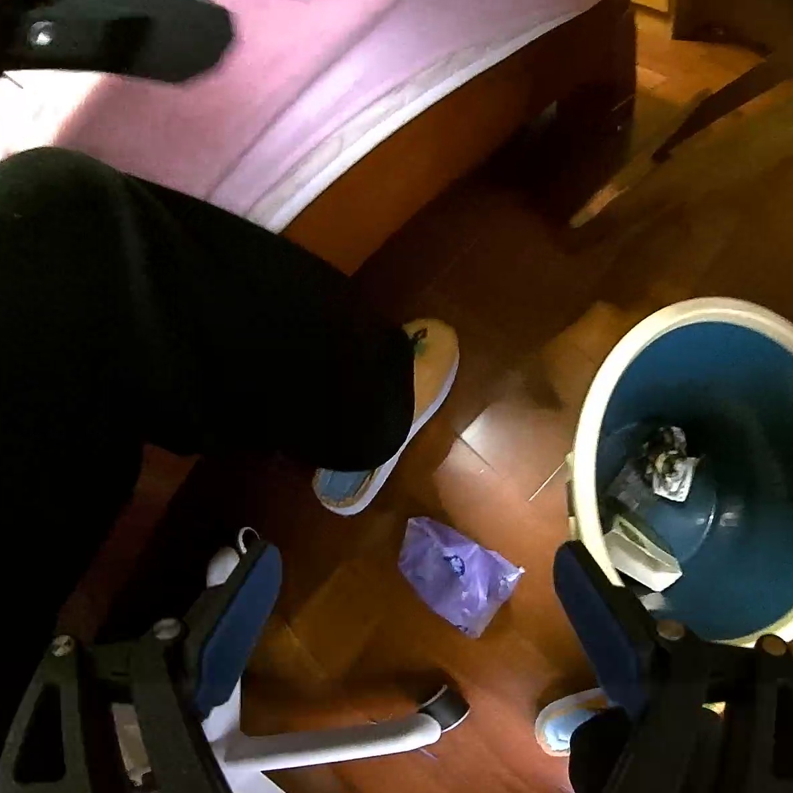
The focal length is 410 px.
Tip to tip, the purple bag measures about 13.4 cm.
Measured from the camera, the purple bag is 44.5 cm away.
